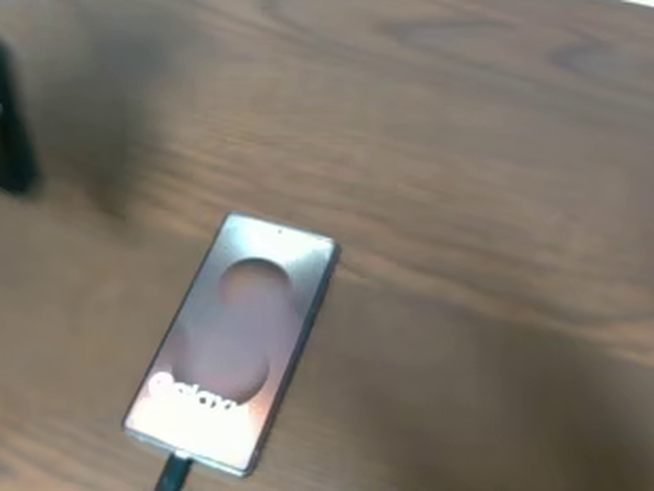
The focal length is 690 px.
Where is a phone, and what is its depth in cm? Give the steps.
Pixel: (207, 398)
Edge pixels: (177, 314), (294, 363)
Span in pixels = √((294 - 177)² + (363 - 314)²) = 127 px
Actual span ≈ 7.9 cm
Depth = focal length · actual span / span in pixels = 690 · 7.9 / 127 = 42.9 cm
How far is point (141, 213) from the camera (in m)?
0.473
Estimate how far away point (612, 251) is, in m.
0.450
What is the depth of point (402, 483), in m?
0.375
